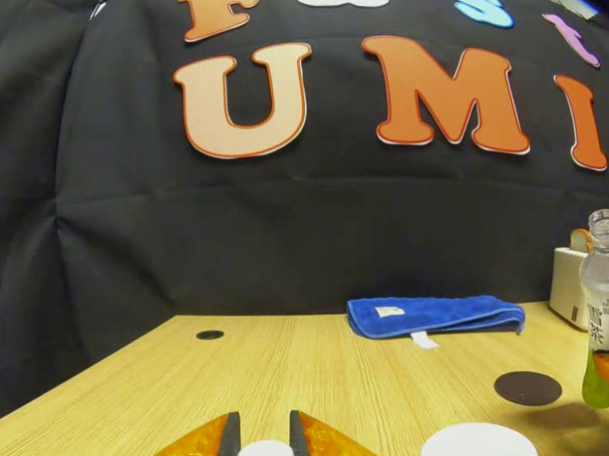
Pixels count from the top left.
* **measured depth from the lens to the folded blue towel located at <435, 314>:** 58.2cm
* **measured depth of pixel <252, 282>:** 69.7cm
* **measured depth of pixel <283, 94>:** 65.6cm
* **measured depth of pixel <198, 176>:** 67.6cm
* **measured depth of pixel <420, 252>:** 66.2cm
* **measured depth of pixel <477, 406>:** 27.7cm
